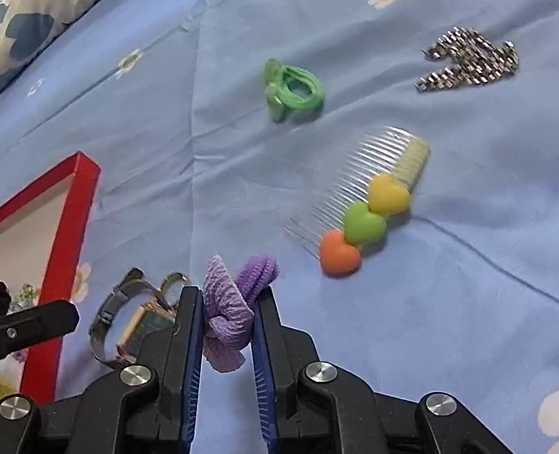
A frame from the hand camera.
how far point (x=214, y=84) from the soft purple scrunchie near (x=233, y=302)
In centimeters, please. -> Estimated: 24.2 cm.
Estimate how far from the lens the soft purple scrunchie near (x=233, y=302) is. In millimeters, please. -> It's about 118 mm away.
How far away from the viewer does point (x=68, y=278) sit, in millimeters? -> 270 mm or so.
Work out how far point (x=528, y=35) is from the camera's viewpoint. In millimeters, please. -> Depth: 189 mm.
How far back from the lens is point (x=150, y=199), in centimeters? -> About 28.1 cm from the camera.
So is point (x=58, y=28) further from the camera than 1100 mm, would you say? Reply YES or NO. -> NO.
